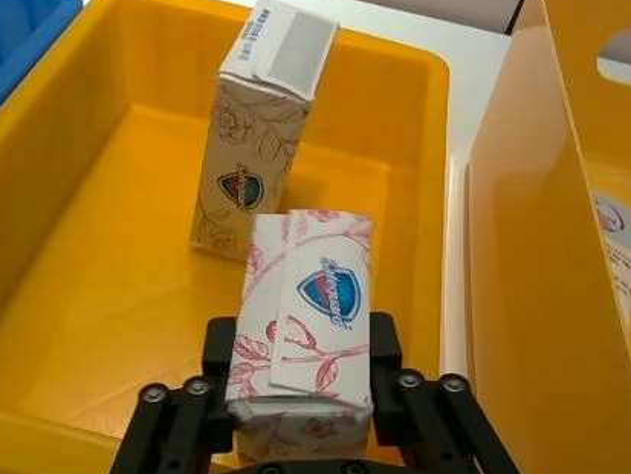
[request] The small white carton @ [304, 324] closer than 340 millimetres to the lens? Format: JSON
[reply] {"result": true}
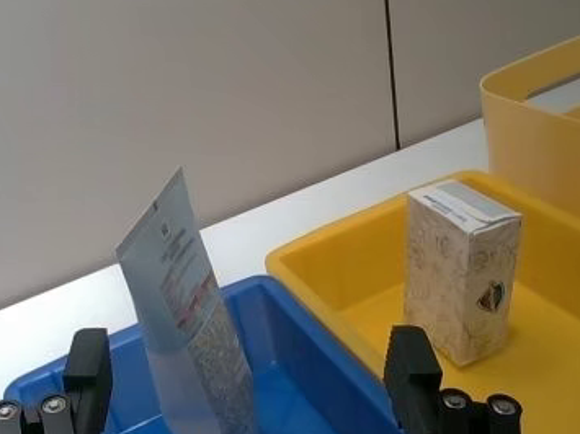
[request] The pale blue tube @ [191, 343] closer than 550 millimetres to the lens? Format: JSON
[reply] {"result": true}
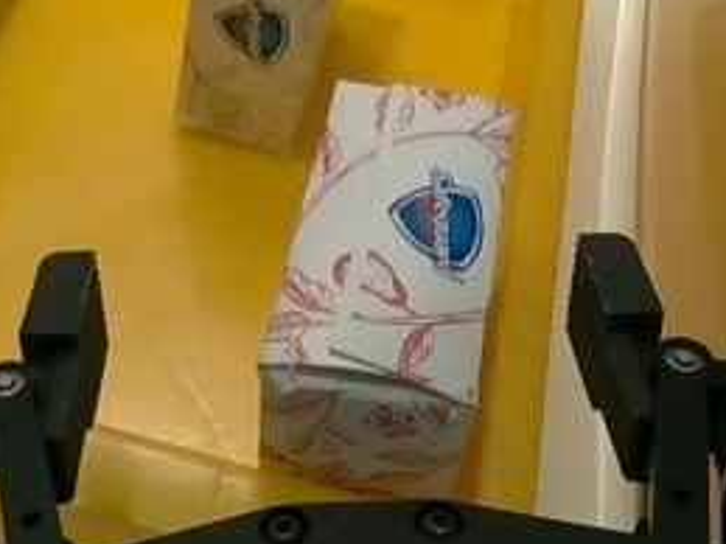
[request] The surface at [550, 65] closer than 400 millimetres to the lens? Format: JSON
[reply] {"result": true}
